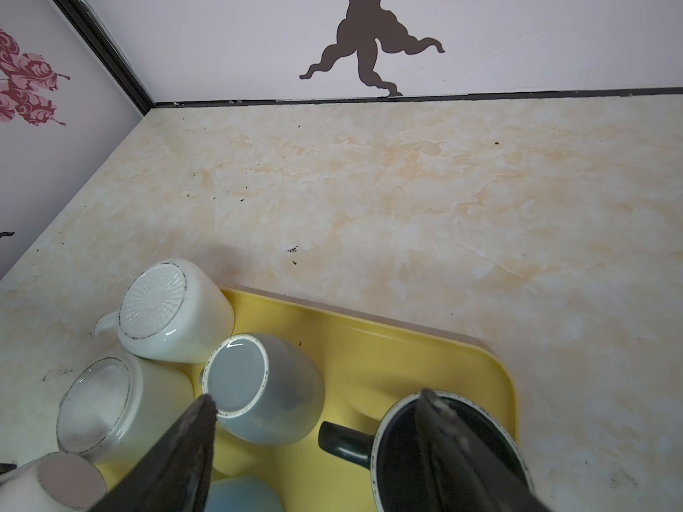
Say the depth of the spot at pixel [346, 150]. Use a full sentence. -> The scene depth at the spot at pixel [346, 150] is 44.5 cm.
Quick sanity check: the spot at pixel [93, 266] more than 22 cm out from the camera? -> yep
I want to know how far the spot at pixel [93, 266] is from the spot at pixel [608, 338]. Use a full sentence. -> The direct distance between the spot at pixel [93, 266] and the spot at pixel [608, 338] works out to 65.0 cm.
Find the real distance, not the image one, between the spot at pixel [1, 337] and the spot at pixel [346, 150]. Use a full sentence. -> The actual distance between the spot at pixel [1, 337] and the spot at pixel [346, 150] is close to 59.4 cm.
